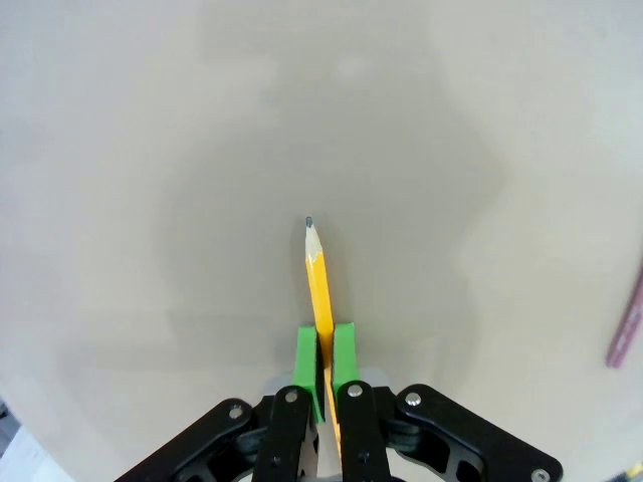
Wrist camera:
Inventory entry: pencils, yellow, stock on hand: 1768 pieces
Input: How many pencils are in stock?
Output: There are 1768 pieces in stock.
Input: Find the distance between the thin yellow-orange wooden pencil at (x=316, y=276) and the camera.
Output: approx. 14.0 centimetres
Input: Next: the point at (x=469, y=236) or the point at (x=562, y=406), which is closer to the camera?
Output: the point at (x=469, y=236)
Input: The point at (x=144, y=368) or the point at (x=461, y=177), which one's closer?
Output: the point at (x=461, y=177)
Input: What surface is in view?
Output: A plain, pale grey-beige surface
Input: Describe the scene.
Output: A black gripper with green pads holds a yellow pencil, its sharpened tip pointing away from the gripper. The pale surface is mostly bare and has a soft shadow across it. A pinkish stick-like object lies at the right edge, and parts of other items show in the bottom corners.
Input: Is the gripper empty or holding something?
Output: Holding something
